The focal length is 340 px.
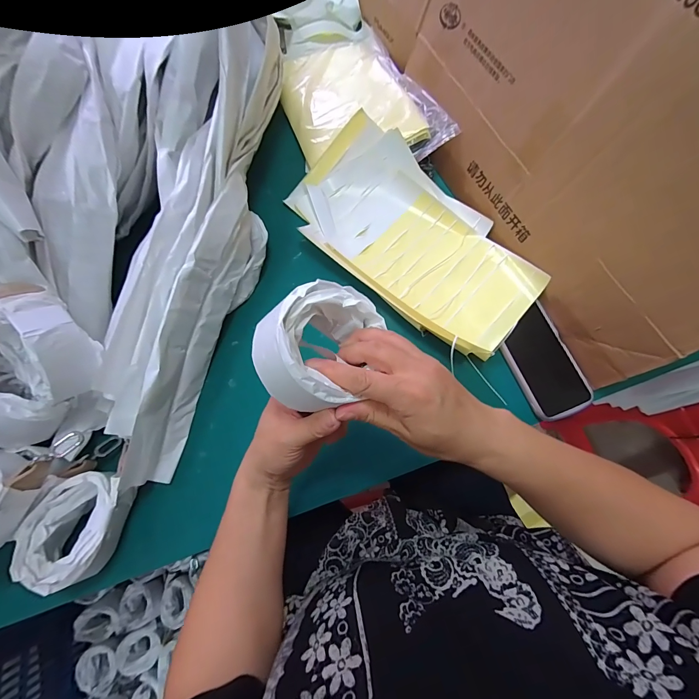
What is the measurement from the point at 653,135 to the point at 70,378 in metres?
0.602

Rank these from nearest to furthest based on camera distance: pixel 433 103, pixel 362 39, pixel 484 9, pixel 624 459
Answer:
pixel 484 9, pixel 433 103, pixel 362 39, pixel 624 459

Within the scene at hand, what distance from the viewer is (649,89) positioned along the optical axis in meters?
0.314

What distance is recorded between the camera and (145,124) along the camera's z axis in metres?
0.451

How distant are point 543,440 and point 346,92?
0.604 meters

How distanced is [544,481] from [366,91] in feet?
2.035

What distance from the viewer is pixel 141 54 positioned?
453 millimetres

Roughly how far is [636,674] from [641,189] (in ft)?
1.295

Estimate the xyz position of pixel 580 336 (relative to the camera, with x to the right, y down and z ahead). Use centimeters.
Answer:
(30.3, -1.7, 44.2)

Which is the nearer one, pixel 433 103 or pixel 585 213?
pixel 585 213

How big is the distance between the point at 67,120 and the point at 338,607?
0.594 metres

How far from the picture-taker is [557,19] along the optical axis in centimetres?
35.7

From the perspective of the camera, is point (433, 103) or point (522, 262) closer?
point (522, 262)

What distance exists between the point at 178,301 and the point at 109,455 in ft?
0.657

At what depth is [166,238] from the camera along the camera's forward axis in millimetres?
379

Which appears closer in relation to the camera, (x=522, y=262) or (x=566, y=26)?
(x=566, y=26)

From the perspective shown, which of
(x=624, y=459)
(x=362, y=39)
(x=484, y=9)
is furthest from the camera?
(x=624, y=459)

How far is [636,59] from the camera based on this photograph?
1.039 feet

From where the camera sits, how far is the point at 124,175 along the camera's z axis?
448mm

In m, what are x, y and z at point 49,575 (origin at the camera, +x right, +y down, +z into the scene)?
(-0.278, 0.210, 0.312)

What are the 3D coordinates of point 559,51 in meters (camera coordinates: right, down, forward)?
(0.227, -0.322, 0.365)

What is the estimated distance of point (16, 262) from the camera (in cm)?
33.8

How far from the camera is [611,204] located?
36.1 centimetres
